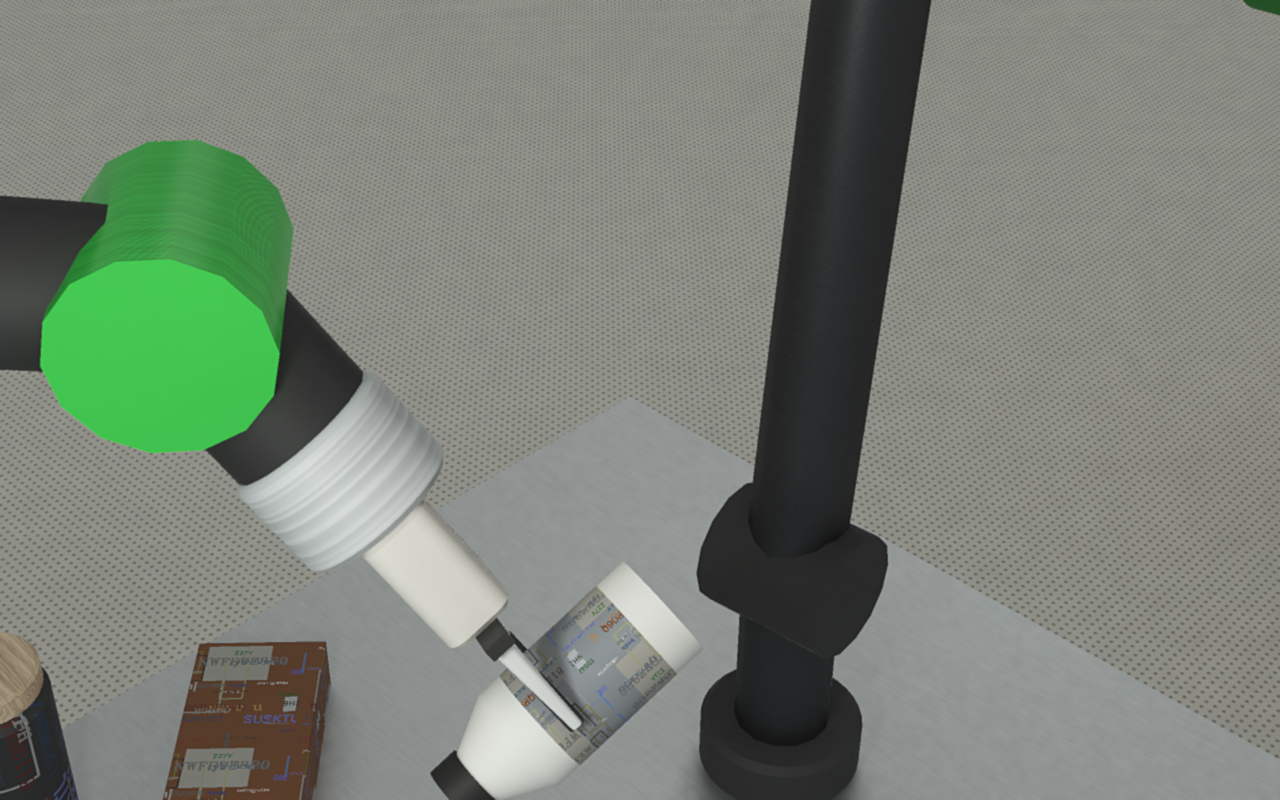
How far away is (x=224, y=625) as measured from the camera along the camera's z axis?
2.486 m

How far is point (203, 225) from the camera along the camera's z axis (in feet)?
2.143

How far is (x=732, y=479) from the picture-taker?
1.308 metres

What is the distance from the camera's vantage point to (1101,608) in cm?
253.4

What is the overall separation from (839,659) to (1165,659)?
143.0cm

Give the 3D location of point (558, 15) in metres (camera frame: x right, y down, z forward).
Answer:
(-0.186, -0.878, 4.186)

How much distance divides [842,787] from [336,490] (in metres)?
0.482

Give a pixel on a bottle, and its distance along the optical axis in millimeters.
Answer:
(590,672), 732 millimeters

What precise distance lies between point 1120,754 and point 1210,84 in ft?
10.206

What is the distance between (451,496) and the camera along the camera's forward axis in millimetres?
2723

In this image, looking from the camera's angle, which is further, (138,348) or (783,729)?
(783,729)

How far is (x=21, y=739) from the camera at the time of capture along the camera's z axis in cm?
93.5

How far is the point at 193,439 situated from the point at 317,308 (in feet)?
8.249

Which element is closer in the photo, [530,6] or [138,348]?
[138,348]

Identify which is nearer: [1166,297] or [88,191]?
[88,191]

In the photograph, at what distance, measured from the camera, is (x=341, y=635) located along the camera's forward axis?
1169 millimetres

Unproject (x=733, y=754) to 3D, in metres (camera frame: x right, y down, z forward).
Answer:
(0.053, 0.201, 1.041)

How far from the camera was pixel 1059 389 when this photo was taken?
2971 millimetres
